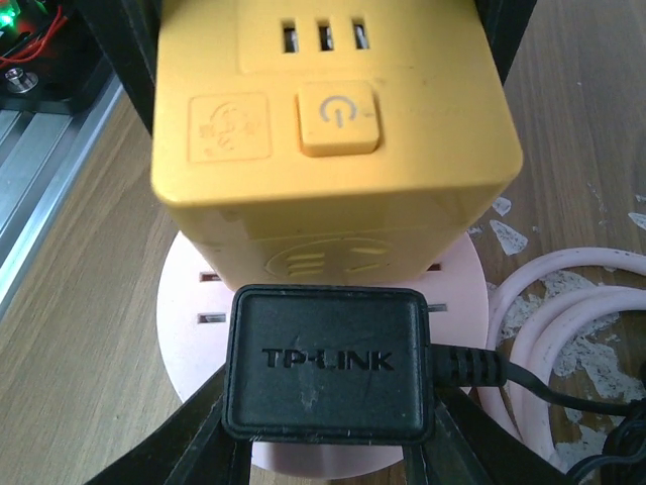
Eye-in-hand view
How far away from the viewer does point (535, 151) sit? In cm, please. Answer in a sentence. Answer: Point (535, 151) has a depth from the camera of 18.5 cm.
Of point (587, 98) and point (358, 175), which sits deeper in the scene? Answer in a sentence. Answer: Of point (587, 98) and point (358, 175), the one sitting further away is point (587, 98).
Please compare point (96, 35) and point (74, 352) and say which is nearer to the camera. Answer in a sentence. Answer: Measured from the camera, the closer of point (96, 35) and point (74, 352) is point (96, 35).
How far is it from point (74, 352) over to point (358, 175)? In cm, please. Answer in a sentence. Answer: The actual distance between point (74, 352) and point (358, 175) is close to 14.3 cm.
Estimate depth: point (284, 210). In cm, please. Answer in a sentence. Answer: Point (284, 210) has a depth from the camera of 6.3 cm.
